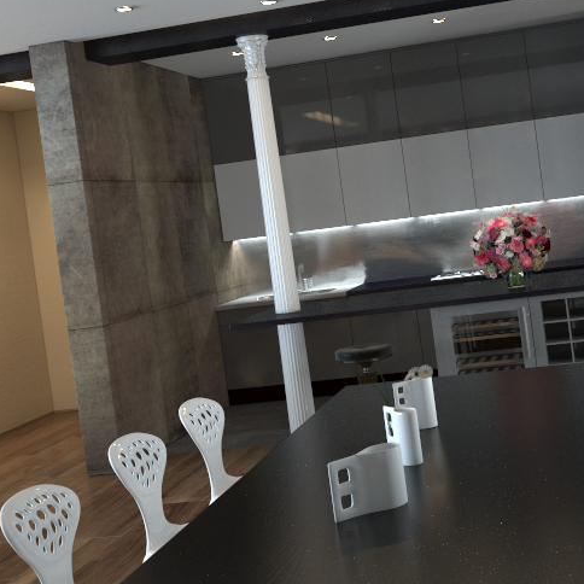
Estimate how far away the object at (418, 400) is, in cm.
403.6
